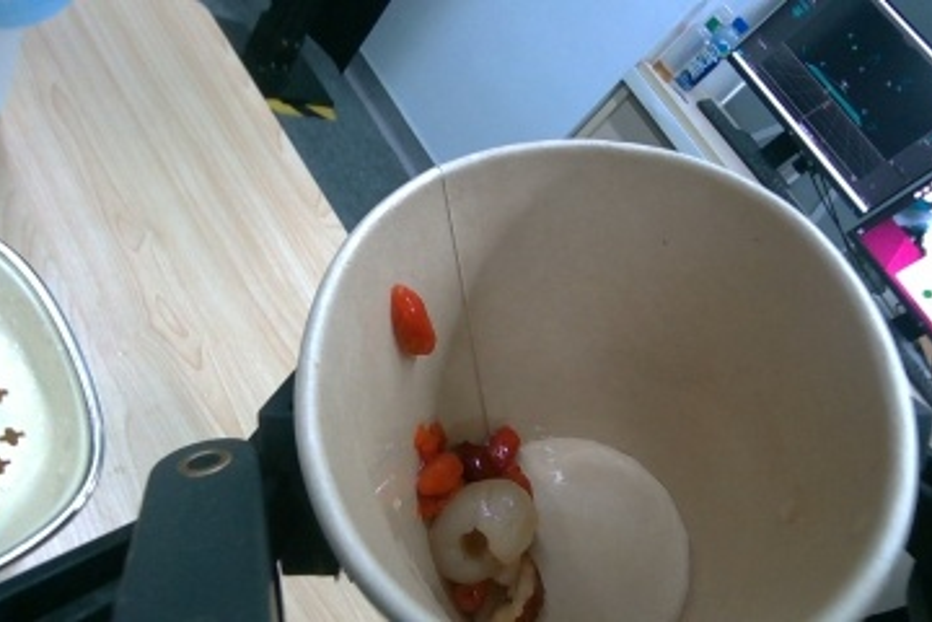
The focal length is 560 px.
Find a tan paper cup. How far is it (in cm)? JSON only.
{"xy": [658, 327], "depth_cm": 12.0}
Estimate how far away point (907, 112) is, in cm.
144.2
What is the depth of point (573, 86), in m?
1.46
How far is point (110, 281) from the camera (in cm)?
36.9
